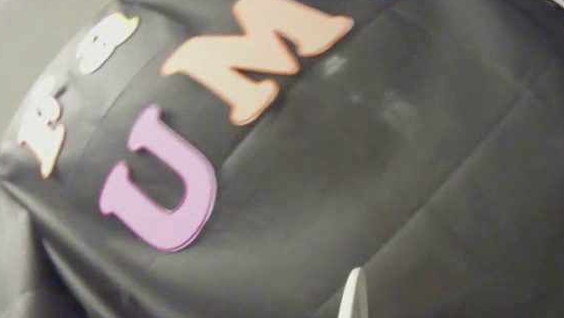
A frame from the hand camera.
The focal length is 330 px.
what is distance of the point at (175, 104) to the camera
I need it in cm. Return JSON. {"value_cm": 76.0}
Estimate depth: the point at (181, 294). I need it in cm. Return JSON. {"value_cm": 65.3}
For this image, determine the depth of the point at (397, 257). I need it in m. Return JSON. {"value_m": 0.527}
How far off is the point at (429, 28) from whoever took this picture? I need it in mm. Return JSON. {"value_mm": 608}
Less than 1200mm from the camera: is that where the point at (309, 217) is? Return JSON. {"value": true}
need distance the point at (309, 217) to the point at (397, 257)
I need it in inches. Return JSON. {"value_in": 7.1}
